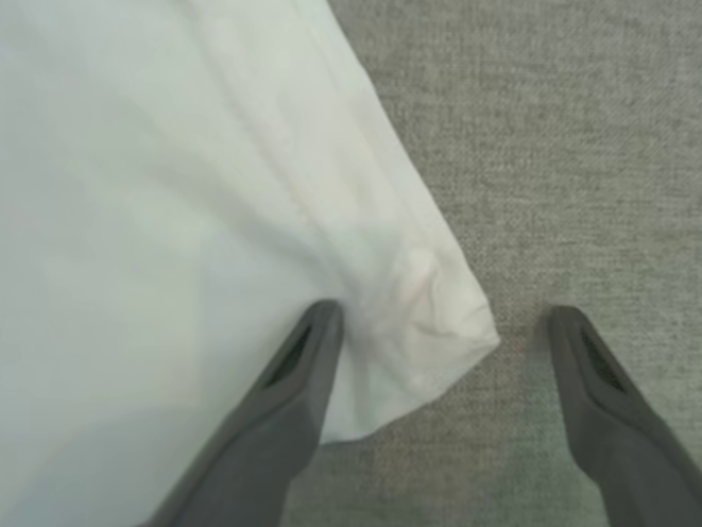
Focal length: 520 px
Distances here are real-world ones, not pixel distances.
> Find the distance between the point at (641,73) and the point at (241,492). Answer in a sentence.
The point at (241,492) lies at a distance from the point at (641,73) of about 97 mm.
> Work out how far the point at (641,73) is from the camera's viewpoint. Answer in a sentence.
The estimated depth of the point at (641,73) from the camera is 91 mm.
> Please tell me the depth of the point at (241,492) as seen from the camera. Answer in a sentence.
Looking through the camera, the point at (241,492) is about 71 mm away.
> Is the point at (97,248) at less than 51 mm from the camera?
No.
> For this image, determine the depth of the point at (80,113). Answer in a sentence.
Along the camera's viewing axis, the point at (80,113) is 88 mm out.
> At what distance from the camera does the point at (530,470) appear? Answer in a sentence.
Relative to the camera, the point at (530,470) sits at a depth of 95 mm.
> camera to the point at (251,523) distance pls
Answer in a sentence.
Looking through the camera, the point at (251,523) is about 72 mm away.
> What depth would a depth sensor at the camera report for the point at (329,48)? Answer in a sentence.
From where the picture was taken, the point at (329,48) is about 88 mm away.
